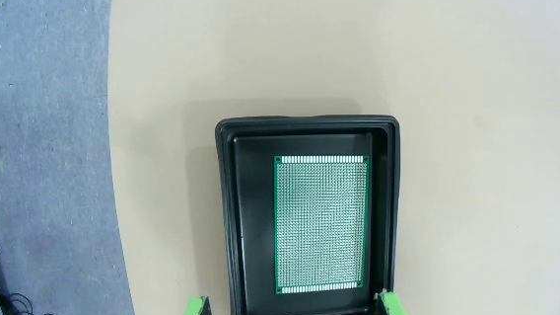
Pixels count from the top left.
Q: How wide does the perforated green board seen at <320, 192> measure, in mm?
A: 78
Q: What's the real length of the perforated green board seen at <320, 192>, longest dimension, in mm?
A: 118
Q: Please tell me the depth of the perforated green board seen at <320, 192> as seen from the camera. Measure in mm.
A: 291
